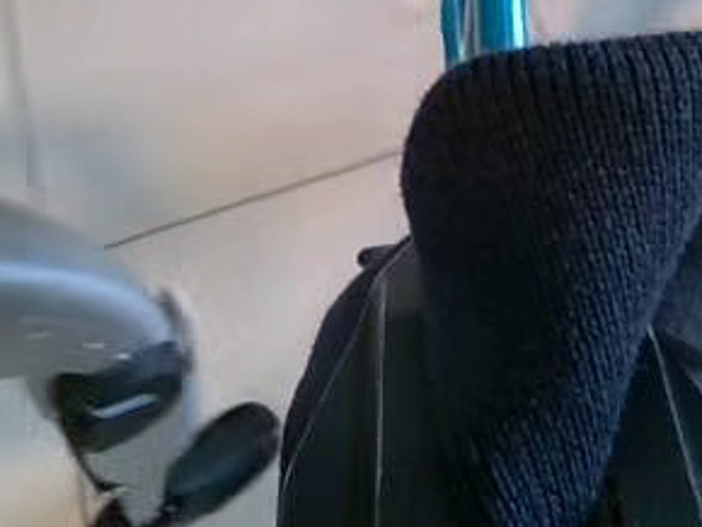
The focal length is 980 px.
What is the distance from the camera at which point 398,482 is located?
0.226ft

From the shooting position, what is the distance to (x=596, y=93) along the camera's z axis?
0.210 feet

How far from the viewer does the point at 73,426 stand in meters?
0.573

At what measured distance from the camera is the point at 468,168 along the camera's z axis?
0.068 metres

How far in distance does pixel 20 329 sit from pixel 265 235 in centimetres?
47.1

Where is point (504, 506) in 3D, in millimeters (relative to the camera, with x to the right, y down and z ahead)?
(10, 16, 67)

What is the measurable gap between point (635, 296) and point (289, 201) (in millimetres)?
870

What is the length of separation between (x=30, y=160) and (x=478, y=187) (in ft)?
3.162

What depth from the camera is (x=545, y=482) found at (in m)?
0.067

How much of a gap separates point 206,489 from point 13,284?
40.2cm

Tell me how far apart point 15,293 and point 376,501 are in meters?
0.407

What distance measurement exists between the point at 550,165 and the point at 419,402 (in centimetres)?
2.1

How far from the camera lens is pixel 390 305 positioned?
0.083 metres

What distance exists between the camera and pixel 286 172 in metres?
0.942

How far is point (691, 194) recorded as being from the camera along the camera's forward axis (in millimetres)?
66

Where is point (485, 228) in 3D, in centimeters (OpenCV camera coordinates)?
(0.9, -0.2, 6.8)

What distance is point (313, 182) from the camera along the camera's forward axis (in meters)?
0.934

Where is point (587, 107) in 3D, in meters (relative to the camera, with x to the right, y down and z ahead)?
(0.016, -0.010, 0.064)
